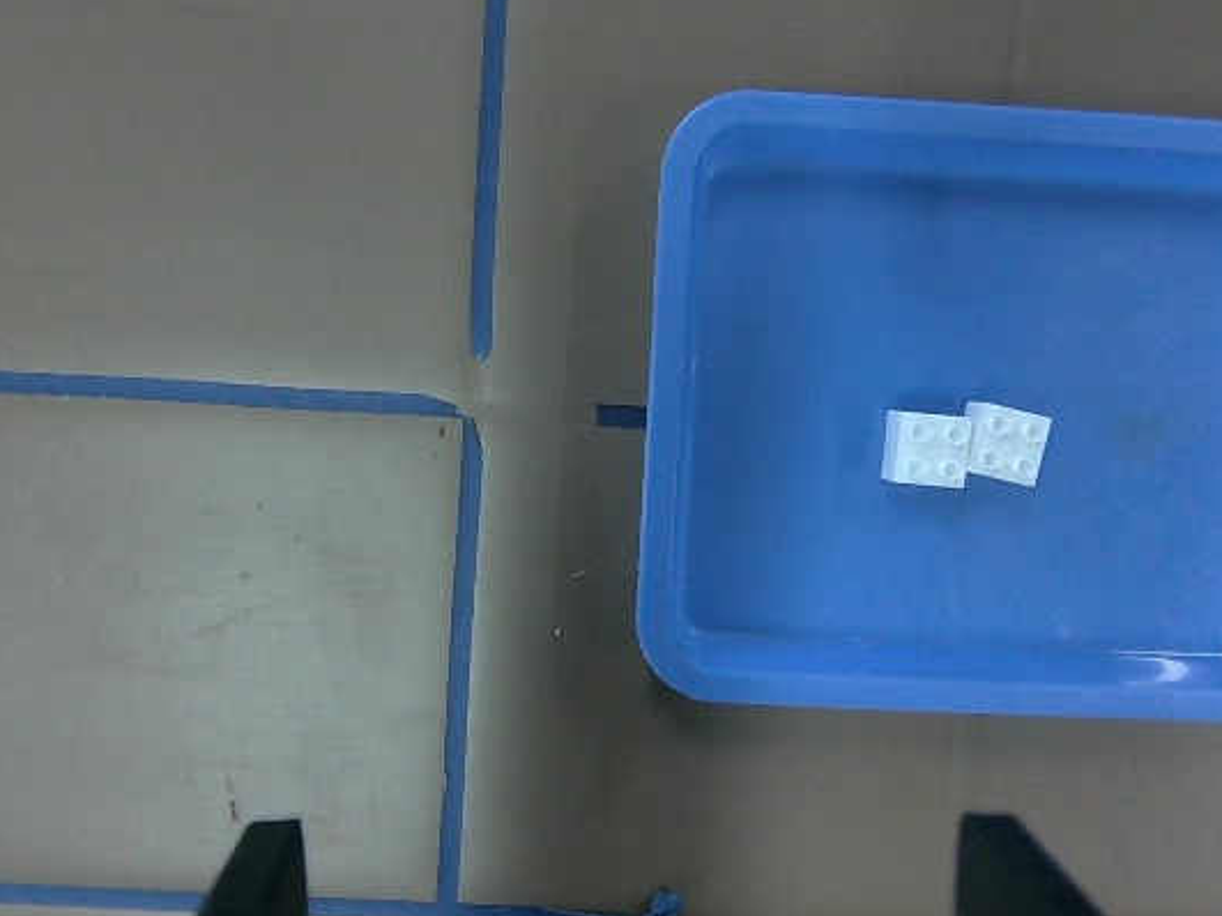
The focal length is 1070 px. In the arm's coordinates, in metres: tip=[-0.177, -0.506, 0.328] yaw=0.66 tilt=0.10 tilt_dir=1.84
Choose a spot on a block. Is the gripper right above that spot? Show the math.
Block: pixel (928, 447)
Spot straight below the gripper: (559, 554)
Offset right in the picture: about 0.166 m
Offset up in the picture: about 0.047 m
Picture right, in the arm's axes = (cos(yaw), sin(yaw)) = (cos(0.66), sin(0.66)) = (0.790, 0.613)
Picture up, in the arm's axes = (-sin(yaw), cos(yaw)) = (-0.613, 0.790)
Move = offset right * picture right + offset up * picture up = 0.166 * (0.790, 0.613) + 0.047 * (-0.613, 0.790) = (0.102, 0.139) m
New position = tip + move = (-0.177, -0.506) + (0.102, 0.139) = (-0.075, -0.367) m
Length of the move = sqrt(0.102^2 + 0.139^2) = 0.172 m
Lined up (within 0.02 m)? 0.172 >= 0.02, so no
